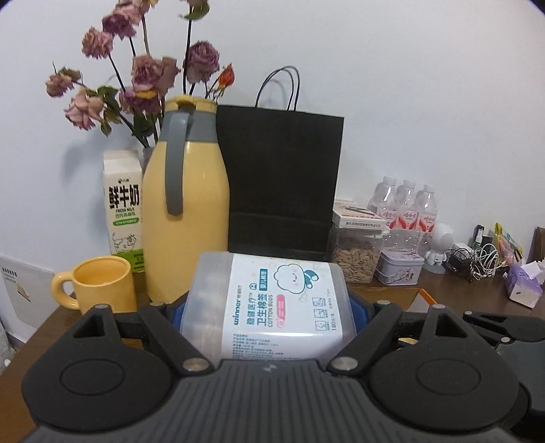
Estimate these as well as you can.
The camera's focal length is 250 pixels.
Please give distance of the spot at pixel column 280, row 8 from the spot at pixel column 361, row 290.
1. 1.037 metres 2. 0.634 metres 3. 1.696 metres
2
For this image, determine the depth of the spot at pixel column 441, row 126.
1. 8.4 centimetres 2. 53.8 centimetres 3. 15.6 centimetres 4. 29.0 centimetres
2
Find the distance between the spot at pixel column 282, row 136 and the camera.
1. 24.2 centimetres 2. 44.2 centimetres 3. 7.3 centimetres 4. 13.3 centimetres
2
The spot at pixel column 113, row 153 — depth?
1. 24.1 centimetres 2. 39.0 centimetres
2
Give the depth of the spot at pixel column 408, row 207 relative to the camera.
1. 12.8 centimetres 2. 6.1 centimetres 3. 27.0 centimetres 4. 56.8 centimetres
4
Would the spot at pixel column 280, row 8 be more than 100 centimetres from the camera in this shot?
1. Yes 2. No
2
